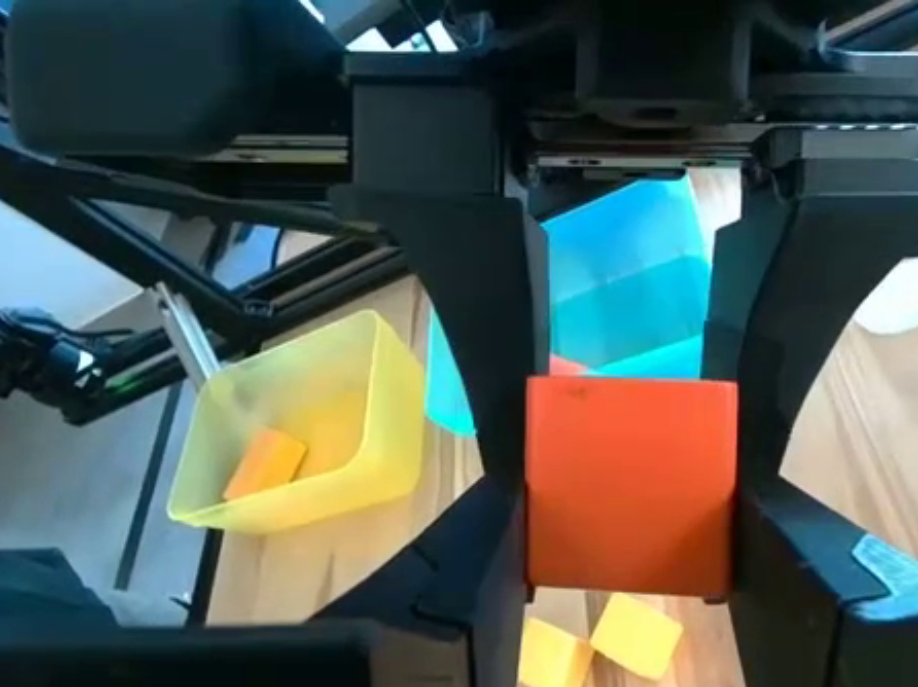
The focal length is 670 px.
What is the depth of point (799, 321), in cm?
10.8
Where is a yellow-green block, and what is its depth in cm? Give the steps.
Location: (637, 634)
Endpoints: (602, 619), (672, 654)
Span in pixels = sqrt((672 - 602)^2 + (654 - 619)^2) = 78 px
Actual span: about 3.8 cm
Distance from the camera = focal length * actual span / span in pixels = 670 * 3.8 / 78 = 32.6 cm
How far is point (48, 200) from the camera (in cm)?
49.5
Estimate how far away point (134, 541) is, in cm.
210.0
